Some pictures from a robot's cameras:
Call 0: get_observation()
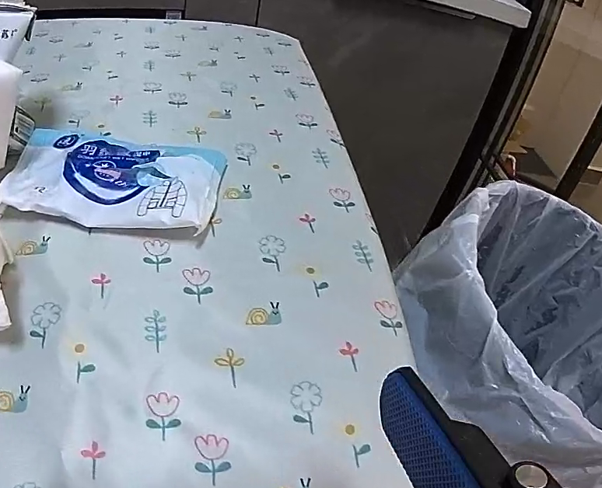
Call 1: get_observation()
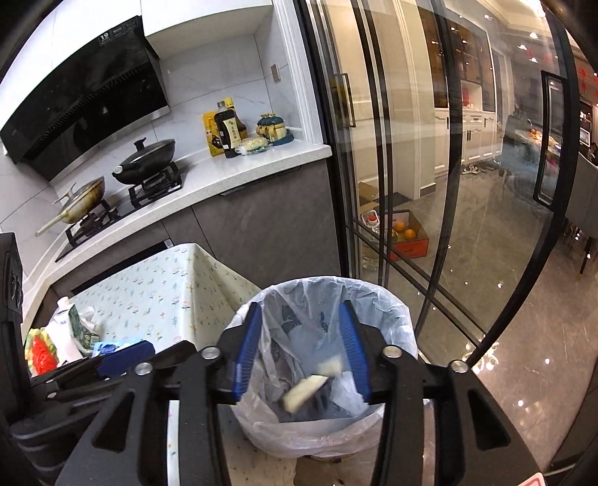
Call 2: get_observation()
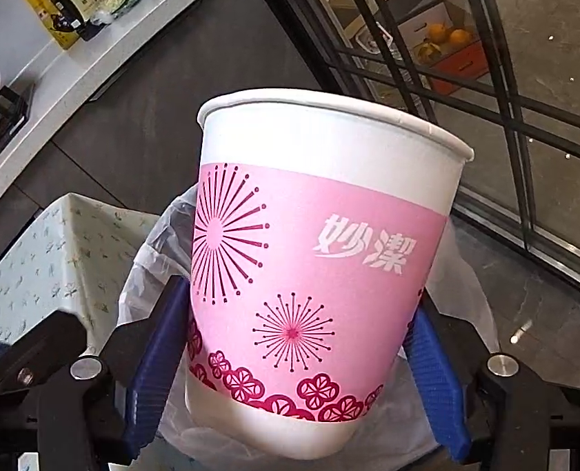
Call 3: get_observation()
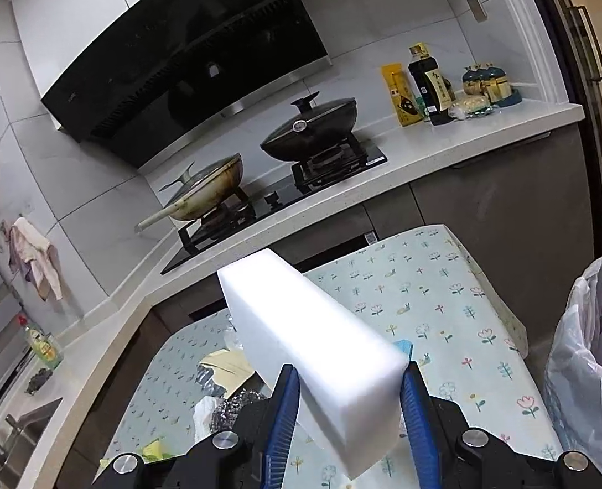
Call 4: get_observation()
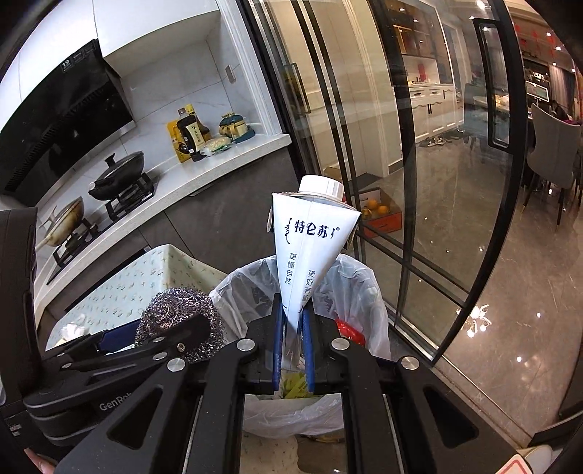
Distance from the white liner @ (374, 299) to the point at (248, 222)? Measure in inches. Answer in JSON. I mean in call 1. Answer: {"value_in": 23.9}
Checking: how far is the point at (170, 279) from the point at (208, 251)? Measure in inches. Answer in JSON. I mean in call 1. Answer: {"value_in": 15.3}
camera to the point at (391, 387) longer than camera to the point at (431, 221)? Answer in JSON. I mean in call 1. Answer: {"value": false}
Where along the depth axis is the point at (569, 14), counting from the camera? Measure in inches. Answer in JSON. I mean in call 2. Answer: {"value_in": 14.2}
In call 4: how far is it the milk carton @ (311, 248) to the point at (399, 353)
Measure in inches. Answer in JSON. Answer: {"value_in": 38.2}
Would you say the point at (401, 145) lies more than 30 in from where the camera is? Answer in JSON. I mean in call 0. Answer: {"value": true}
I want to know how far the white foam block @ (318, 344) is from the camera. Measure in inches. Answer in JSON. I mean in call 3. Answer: {"value_in": 4.9}
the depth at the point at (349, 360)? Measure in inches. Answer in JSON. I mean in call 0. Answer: {"value_in": 9.8}
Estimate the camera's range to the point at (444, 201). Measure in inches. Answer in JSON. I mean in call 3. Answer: {"value_in": 30.5}
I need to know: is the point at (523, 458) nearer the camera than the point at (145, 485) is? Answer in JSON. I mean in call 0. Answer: {"value": false}
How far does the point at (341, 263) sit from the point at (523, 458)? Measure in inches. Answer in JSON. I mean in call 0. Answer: {"value_in": 6.9}
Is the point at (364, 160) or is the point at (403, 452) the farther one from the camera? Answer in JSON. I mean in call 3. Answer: {"value": "point at (364, 160)"}
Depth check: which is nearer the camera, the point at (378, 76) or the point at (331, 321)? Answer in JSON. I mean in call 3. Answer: {"value": "point at (331, 321)"}
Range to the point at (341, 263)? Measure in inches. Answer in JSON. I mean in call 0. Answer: {"value_in": 11.6}
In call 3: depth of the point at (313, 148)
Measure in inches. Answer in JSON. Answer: {"value_in": 38.5}
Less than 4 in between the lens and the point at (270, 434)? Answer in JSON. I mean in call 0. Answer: {"value": false}
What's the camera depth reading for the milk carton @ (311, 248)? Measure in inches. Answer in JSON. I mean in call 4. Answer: {"value_in": 4.0}
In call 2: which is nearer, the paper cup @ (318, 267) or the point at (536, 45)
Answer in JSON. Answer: {"value": "paper cup @ (318, 267)"}
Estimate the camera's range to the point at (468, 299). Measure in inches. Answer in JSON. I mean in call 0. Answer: {"value_in": 11.6}
